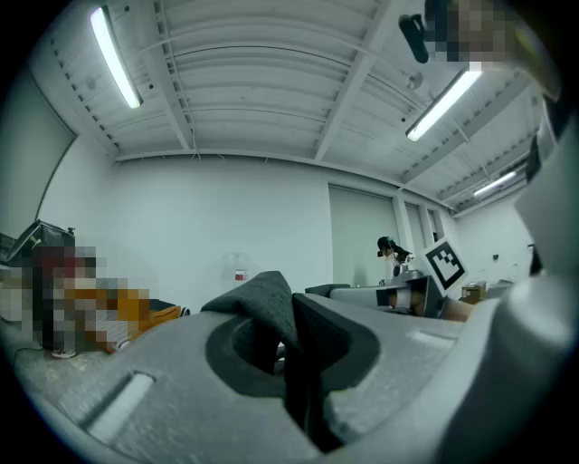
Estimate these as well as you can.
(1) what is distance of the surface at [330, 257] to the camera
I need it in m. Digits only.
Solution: 1.69
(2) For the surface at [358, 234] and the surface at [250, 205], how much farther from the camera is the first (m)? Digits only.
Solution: 0.33
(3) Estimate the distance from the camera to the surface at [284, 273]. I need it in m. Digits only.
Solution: 1.53
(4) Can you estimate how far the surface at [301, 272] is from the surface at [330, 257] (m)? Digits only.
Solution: 0.43
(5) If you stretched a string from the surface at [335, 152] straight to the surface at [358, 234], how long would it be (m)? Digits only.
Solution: 1.34
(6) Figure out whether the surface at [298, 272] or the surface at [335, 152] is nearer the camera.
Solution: surface at [298, 272]
